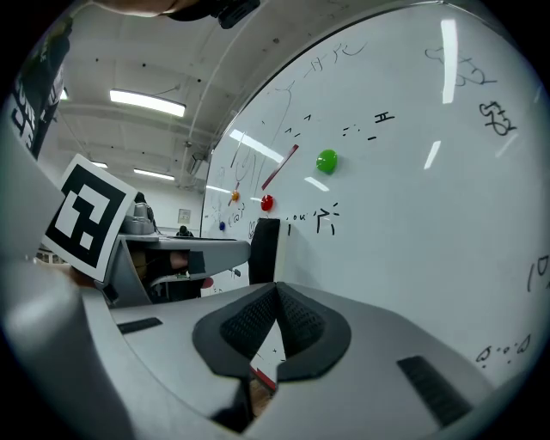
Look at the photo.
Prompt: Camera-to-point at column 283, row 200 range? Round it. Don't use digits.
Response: twenty-one centimetres

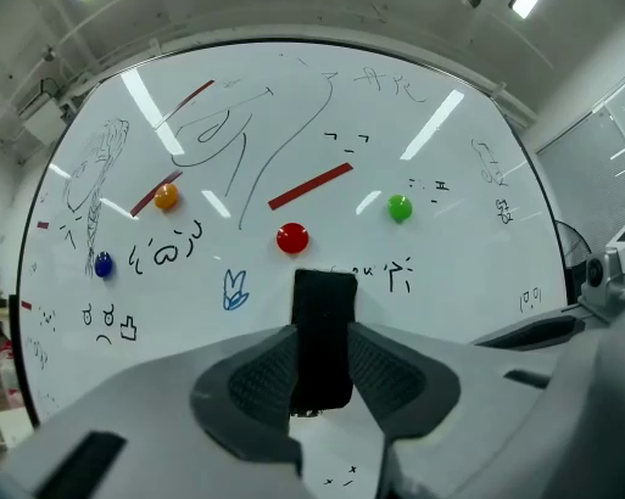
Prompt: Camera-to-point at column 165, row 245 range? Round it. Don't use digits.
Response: sixteen centimetres

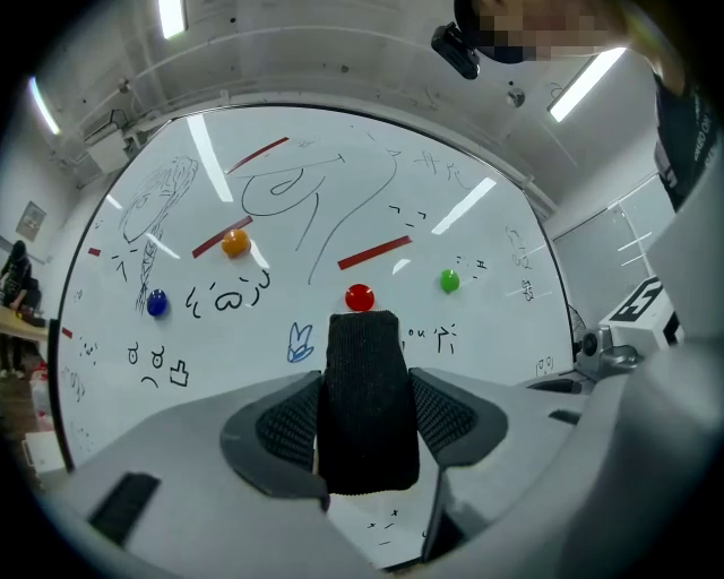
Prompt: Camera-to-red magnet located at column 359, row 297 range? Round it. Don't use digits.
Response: seventeen centimetres

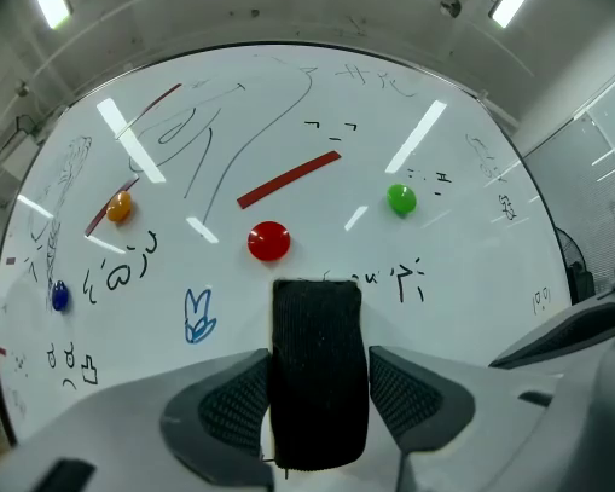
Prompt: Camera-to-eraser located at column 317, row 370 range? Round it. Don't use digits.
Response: seven centimetres

